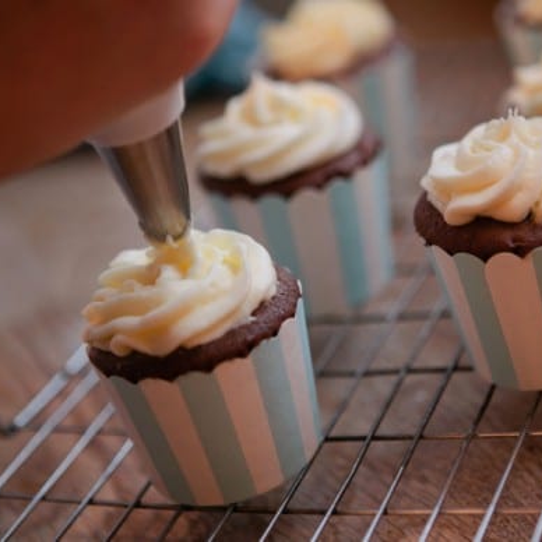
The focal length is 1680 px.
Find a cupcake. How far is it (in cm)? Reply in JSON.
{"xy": [534, 250], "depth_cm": 45.6}
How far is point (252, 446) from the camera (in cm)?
46.3
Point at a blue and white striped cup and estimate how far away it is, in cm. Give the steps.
Position in the image: (228, 421)
Opposite edges: (138, 454), (315, 387)
Apparent size = sqrt((315 - 138)^2 + (454 - 387)^2) = 189 px
Physical size ≈ 5.2 cm
Distance from the camera = focal length * physical size / apparent size = 1680 * 5.2 / 189 = 46.2 cm
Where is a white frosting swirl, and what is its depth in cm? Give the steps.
Position in the image: (179, 294)
Opposite edges: (85, 327), (271, 261)
Apparent size = sqrt((271 - 85)^2 + (327 - 261)^2) = 197 px
Physical size ≈ 5.3 cm
Distance from the camera = focal length * physical size / apparent size = 1680 * 5.3 / 197 = 45.2 cm
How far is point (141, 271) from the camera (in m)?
0.464
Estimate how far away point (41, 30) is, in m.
0.362
